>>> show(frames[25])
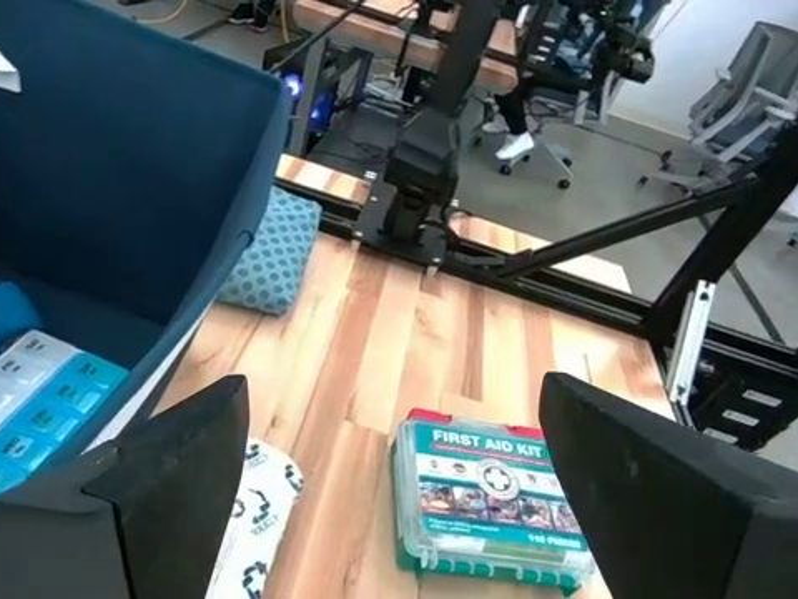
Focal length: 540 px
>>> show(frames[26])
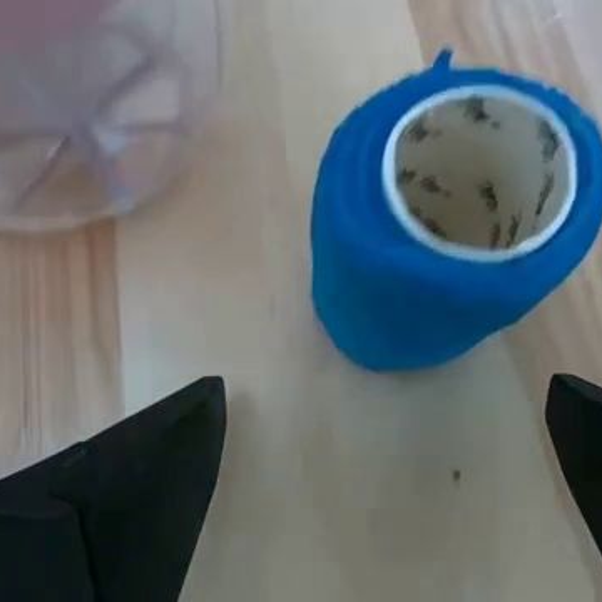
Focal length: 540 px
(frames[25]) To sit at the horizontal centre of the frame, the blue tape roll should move right.
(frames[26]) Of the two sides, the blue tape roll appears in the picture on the right.
